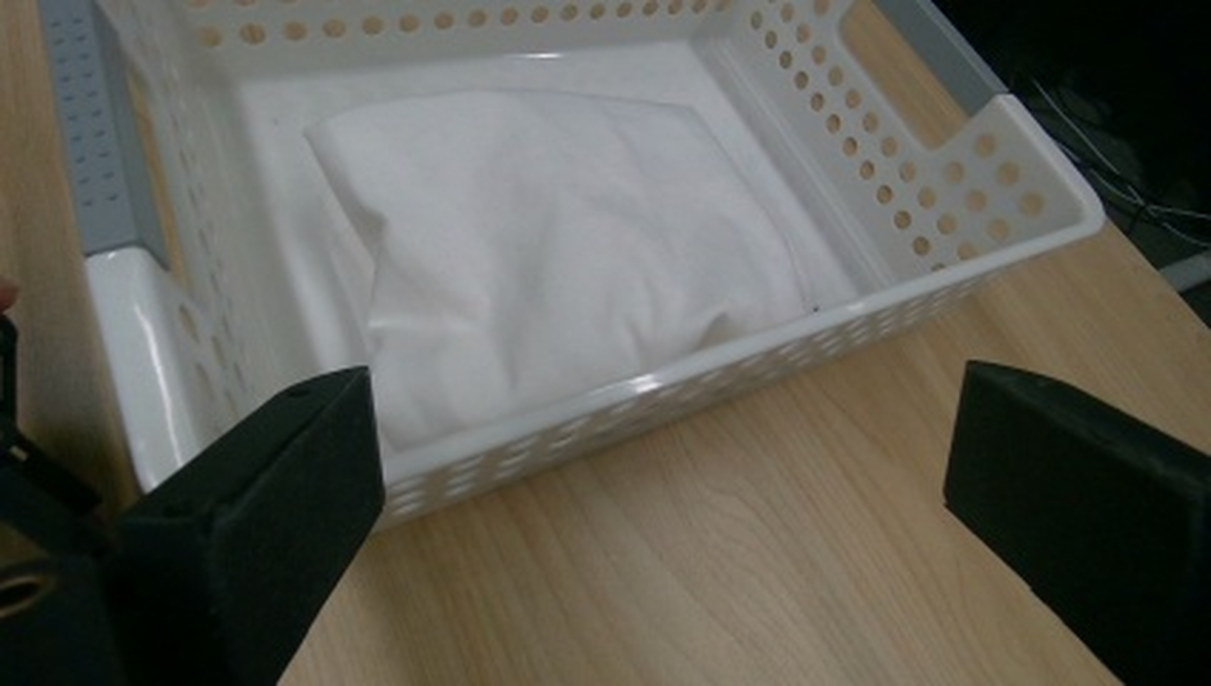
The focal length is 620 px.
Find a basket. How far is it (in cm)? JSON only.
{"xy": [918, 212], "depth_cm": 27.5}
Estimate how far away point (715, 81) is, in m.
0.331
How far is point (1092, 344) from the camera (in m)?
0.313
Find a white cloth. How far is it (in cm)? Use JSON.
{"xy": [569, 235], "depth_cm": 19.6}
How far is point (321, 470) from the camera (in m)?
0.072
